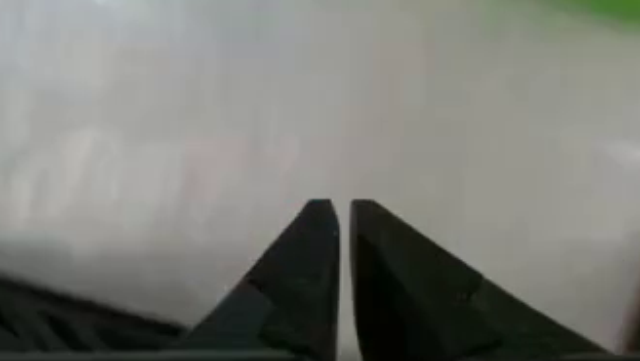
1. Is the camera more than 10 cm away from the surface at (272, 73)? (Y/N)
Y
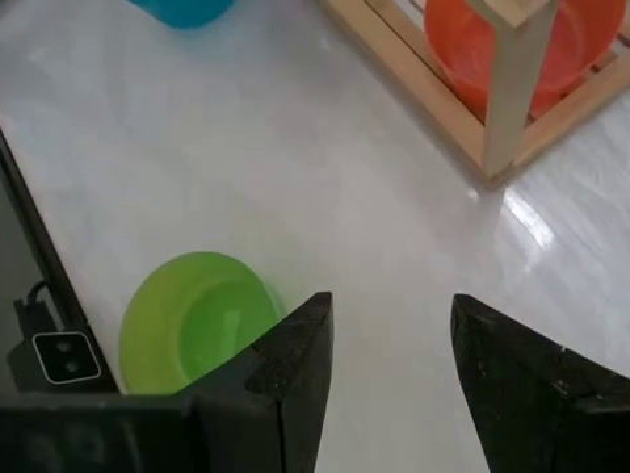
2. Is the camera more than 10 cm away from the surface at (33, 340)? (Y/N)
Y
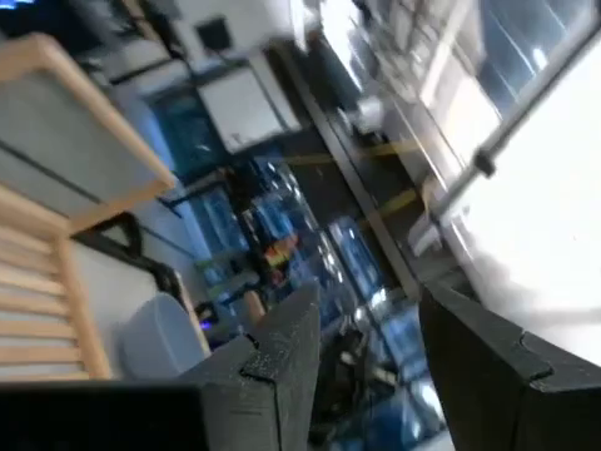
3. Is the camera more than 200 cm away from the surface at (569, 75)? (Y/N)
N
